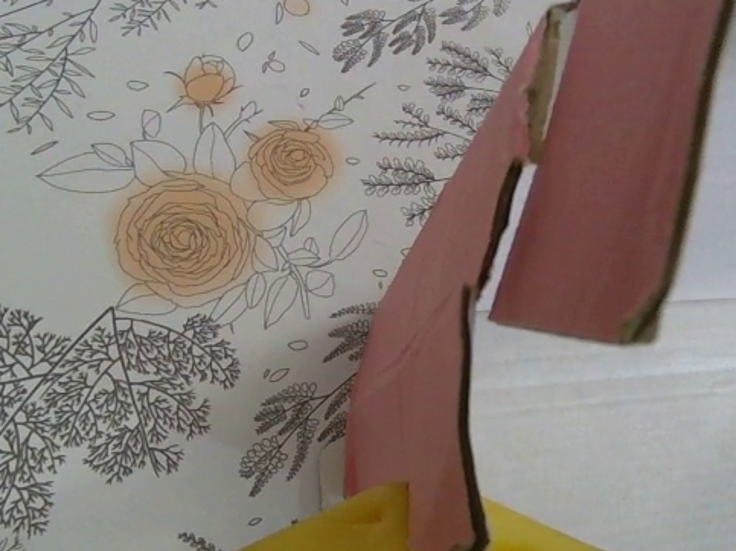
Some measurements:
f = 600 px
depth of the surface at (107,192)
Answer in millimeters. A rough figure will do. 179
Which of the surface at (486,219) or the surface at (712,413) is the shorter distance from the camera? surface at (486,219)
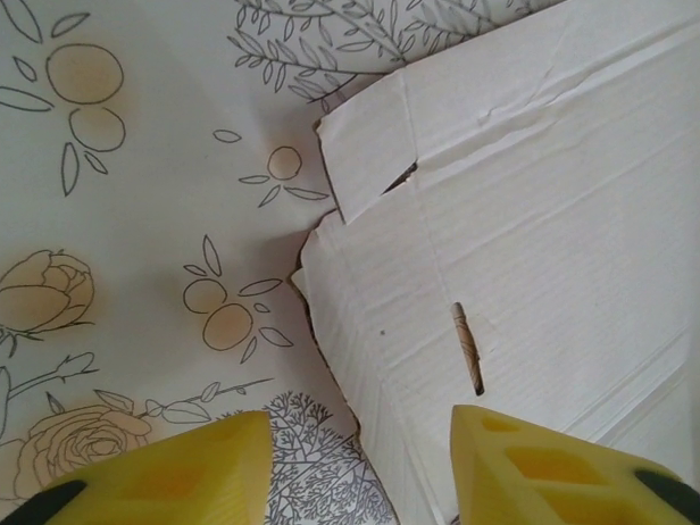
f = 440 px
depth of the surface at (482,521)
Answer in millimeters. A rough figure will do. 68
Which of the surface at (309,502) or the surface at (332,160) is the shorter distance from the camera? surface at (332,160)
